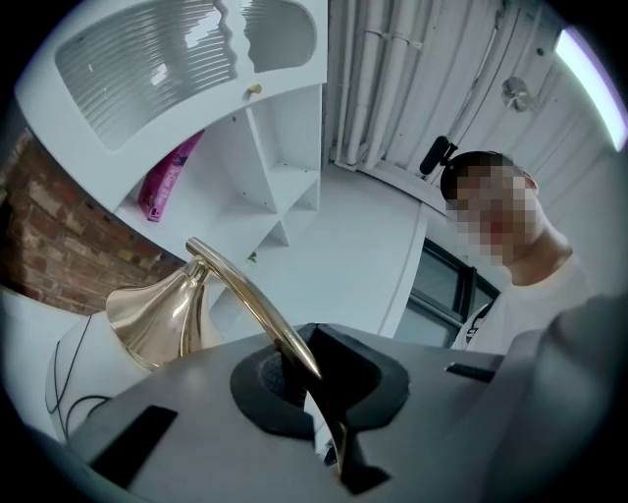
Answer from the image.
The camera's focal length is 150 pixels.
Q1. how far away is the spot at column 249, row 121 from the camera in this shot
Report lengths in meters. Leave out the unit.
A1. 0.255

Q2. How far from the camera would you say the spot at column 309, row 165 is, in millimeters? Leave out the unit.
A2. 678

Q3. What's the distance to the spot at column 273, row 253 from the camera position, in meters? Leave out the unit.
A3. 0.802

